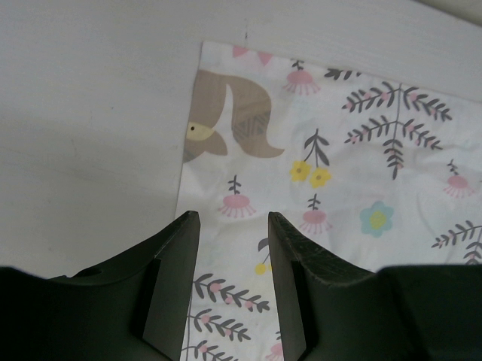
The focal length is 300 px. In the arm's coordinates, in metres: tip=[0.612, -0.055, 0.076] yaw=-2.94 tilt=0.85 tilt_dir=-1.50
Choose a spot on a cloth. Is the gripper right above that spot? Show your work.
Cloth: at (367, 159)
Going straight down, the gripper lands at: (223, 205)
Gap right in the image ≈ 0.102 m
Gap up in the image ≈ 0.030 m
Image right, in the arm's axes = (cos(yaw), sin(yaw)) = (cos(-2.94), sin(-2.94)) = (-0.980, -0.200)
Image up, in the arm's axes = (-sin(yaw), cos(yaw)) = (0.200, -0.980)
Move = gap right × image right + gap up × image up = 0.102 × (-0.980, -0.200) + 0.030 × (0.200, -0.980) = (-0.094, -0.050) m
New position = tip + move = (0.612, -0.055) + (-0.094, -0.050) = (0.518, -0.105) m
Length of the move = √((-0.094)² + (-0.050)²) = 0.106 m
Lined up (within 0.02 m)? 0.106 ≥ 0.02, so no
